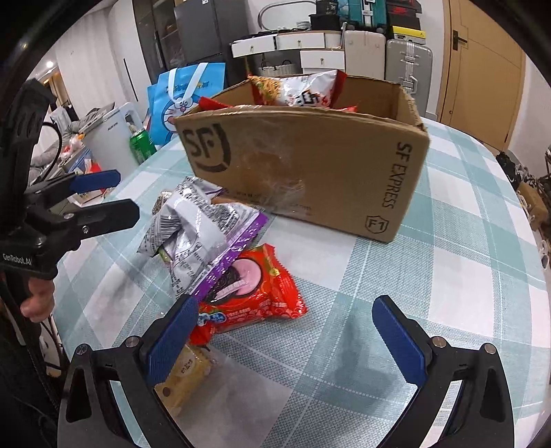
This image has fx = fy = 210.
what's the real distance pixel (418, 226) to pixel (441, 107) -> 235cm
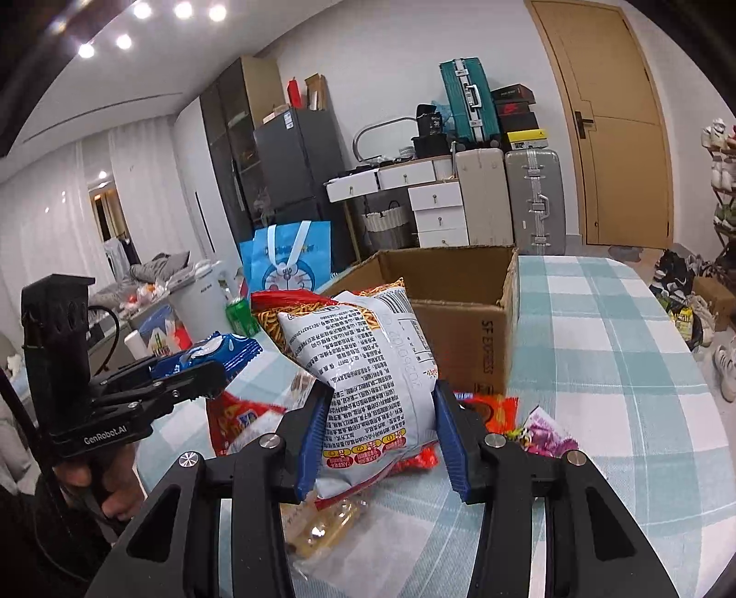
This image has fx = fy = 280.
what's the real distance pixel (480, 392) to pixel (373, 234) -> 214cm
